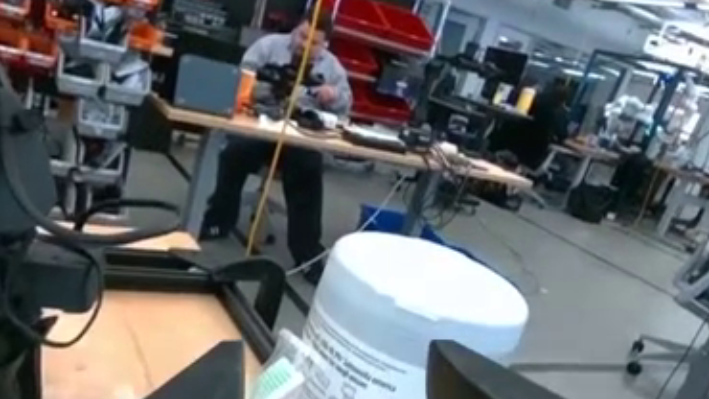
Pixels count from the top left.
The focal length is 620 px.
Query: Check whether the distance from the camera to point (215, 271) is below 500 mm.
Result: No.
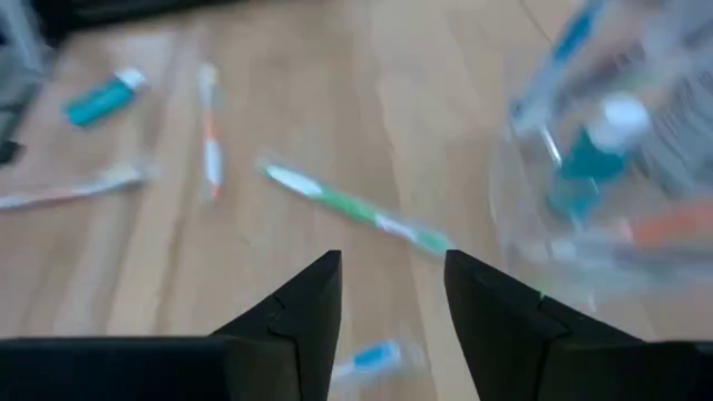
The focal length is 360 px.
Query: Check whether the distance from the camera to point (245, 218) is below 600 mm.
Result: Yes.
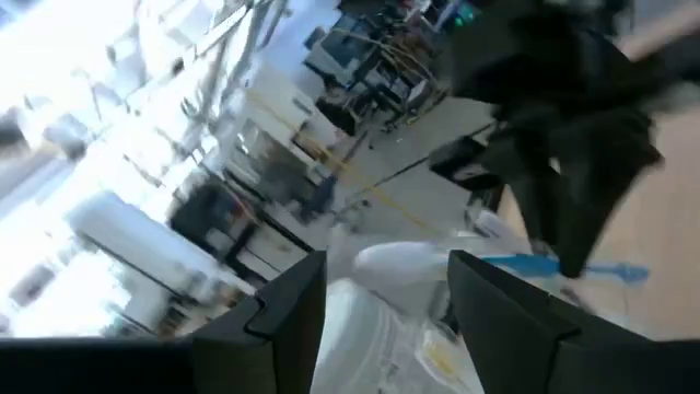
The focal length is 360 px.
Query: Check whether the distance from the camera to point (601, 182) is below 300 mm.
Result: Yes.
